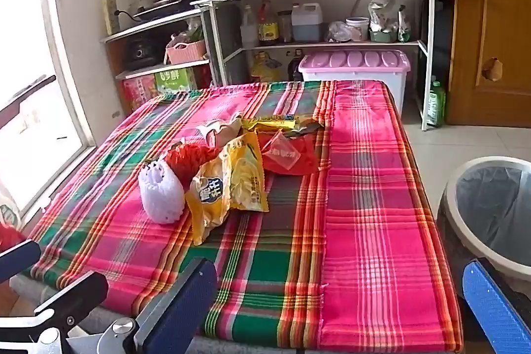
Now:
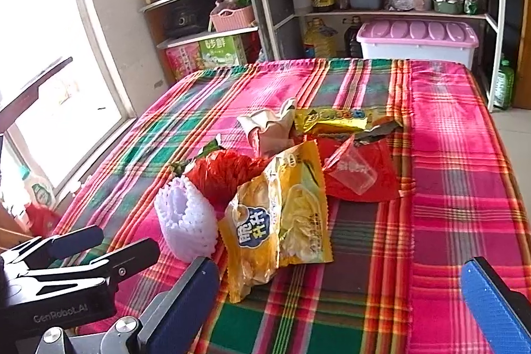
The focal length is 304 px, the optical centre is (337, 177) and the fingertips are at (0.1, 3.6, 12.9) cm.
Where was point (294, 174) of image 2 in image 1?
[240, 152]
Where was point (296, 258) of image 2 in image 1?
[242, 205]
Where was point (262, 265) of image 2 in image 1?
[217, 213]
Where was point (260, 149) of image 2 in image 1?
[215, 143]
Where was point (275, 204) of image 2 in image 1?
[226, 172]
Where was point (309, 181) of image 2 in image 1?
[250, 156]
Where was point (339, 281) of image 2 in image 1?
[273, 223]
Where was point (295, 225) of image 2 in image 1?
[240, 182]
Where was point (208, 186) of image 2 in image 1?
[178, 168]
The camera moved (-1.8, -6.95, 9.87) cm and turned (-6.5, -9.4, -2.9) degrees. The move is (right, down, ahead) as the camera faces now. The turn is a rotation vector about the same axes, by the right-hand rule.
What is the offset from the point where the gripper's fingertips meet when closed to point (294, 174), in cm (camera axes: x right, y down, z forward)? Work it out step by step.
Match in image 1: (240, 152)
Lens distortion: small
Without the rotation = (240, 152) rotated by (6.5, 9.4, 2.9) degrees = (294, 115)
Parallax in y = 115 − 174 = -59 px
Pixels from centre = 115 − 177 = -62 px
Depth = (focal length × move down − pixels from centre × move ahead) ÷ parallax = (304 × (-6.95) − (-62) × 9.87) ÷ (-59) = (-2112.8 − (-611.94)) ÷ (-59) = -1500.86 ÷ (-59) = 25.4 cm
Right of the camera = (x − centre x) × depth ÷ focal length = (294 − 337) × 25.4 ÷ 304 = -3.6 cm
Down from the camera = (y − centre y) × depth ÷ focal length = (174 − 177) × 25.4 ÷ 304 = -0.3 cm
From the fingertips = (right, down, depth) − fingertips = (-3.6, -0.3, 25.4) − (0.1, 3.6, 12.9) = (-3.7, -3.9, 12.5) cm
Would closing now pinch that exact spot? no
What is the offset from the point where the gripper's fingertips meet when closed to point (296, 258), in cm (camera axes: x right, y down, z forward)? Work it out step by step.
Match in image 1: (242, 205)
Lens distortion: small
Without the rotation = (242, 205) rotated by (6.5, 9.4, 2.9) degrees = (294, 167)
Parallax in y = 167 − 258 = -91 px
Pixels from centre = 167 − 177 = -10 px
Depth = (focal length × move down − pixels from centre × move ahead) ÷ parallax = (304 × (-6.95) − (-10) × 9.87) ÷ (-91) = (-2112.8 − (-98.7)) ÷ (-91) = -2014.1 ÷ (-91) = 22.1 cm
Right of the camera ≈ -3.1 cm
Down from the camera ≈ 6.1 cm
From the fingertips = (right, down, depth) − fingertips = (-3.1, 6.1, 22.1) − (0.1, 3.6, 12.9) = (-3.2, 2.5, 9.2) cm
Would closing now pinch that exact spot? no
